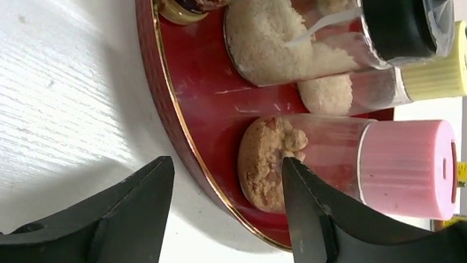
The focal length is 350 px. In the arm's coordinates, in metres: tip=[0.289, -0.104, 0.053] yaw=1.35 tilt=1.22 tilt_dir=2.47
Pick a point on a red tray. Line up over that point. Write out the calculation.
Red tray: pixel (207, 105)
Going straight down, the gripper lands at: (198, 165)
Offset right in the image ≈ 0.024 m
Offset up in the image ≈ 0.034 m
Image right, in the arm's axes = (cos(yaw), sin(yaw)) = (cos(1.35), sin(1.35)) = (0.219, 0.976)
Image up, in the arm's axes = (-sin(yaw), cos(yaw)) = (-0.976, 0.219)
Move = offset right × image right + offset up × image up = 0.024 × (0.219, 0.976) + 0.034 × (-0.976, 0.219) = (-0.028, 0.031) m
Target = tip + move = (0.289, -0.104) + (-0.028, 0.031) = (0.261, -0.073) m
Distance to move = √((-0.028)² + 0.031²) = 0.042 m
Lined up before moving (within 0.02 m)? 0.042 ≥ 0.02, so no
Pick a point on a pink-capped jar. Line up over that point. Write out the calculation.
Pink-capped jar: pixel (394, 166)
Going straight down, the gripper lands at: (198, 165)
Offset right in the image ≈ 0.052 m
Offset up in the image ≈ -0.002 m
Image right, in the arm's axes = (cos(yaw), sin(yaw)) = (cos(1.35), sin(1.35)) = (0.219, 0.976)
Image up, in the arm's axes = (-sin(yaw), cos(yaw)) = (-0.976, 0.219)
Move = offset right × image right + offset up × image up = 0.052 × (0.219, 0.976) + (-0.002) × (-0.976, 0.219) = (0.013, 0.050) m
Target = tip + move = (0.289, -0.104) + (0.013, 0.050) = (0.302, -0.054) m
Distance to move = √(0.013² + 0.050²) = 0.052 m
Lined up before moving (within 0.02 m)? 0.052 ≥ 0.02, so no
